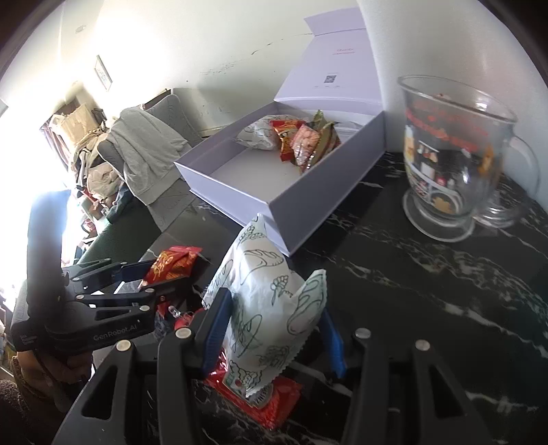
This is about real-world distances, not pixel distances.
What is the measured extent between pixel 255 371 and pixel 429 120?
6.71 inches

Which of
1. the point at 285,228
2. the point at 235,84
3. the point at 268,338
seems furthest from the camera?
the point at 235,84

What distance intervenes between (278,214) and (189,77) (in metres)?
0.99

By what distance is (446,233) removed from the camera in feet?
0.44

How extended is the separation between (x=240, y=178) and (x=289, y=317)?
0.761 ft

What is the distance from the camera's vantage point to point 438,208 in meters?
0.12

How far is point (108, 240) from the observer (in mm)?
725

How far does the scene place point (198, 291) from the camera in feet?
0.62

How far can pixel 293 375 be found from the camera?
11.7 centimetres

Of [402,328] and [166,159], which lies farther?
[166,159]

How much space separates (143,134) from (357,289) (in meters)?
0.92

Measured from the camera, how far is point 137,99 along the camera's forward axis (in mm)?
1061

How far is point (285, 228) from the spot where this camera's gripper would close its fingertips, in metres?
0.05

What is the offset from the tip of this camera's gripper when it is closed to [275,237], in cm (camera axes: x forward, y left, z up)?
(4.3, -0.2, 3.6)

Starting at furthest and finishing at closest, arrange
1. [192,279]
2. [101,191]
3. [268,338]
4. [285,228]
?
[101,191] → [192,279] → [285,228] → [268,338]

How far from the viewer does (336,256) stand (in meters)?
0.17

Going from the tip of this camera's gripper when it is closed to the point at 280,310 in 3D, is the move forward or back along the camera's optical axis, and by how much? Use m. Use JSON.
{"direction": "back", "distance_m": 0.034}

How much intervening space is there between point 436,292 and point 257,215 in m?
0.15

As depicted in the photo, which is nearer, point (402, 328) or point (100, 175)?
point (402, 328)

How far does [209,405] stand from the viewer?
11.4 centimetres

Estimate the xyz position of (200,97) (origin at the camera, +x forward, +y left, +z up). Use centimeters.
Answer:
(78.7, 33.6, 65.6)

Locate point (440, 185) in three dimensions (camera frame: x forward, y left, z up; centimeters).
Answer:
(10.2, -11.0, 3.4)

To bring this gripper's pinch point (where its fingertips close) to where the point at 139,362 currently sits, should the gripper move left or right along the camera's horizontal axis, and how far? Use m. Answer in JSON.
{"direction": "left", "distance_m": 0.053}

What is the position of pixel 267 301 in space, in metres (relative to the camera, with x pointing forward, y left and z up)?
(0.100, 0.002, -0.031)

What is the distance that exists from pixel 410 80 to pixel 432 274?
150mm

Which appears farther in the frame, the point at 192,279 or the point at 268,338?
the point at 192,279

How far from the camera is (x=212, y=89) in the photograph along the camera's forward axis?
0.72 metres
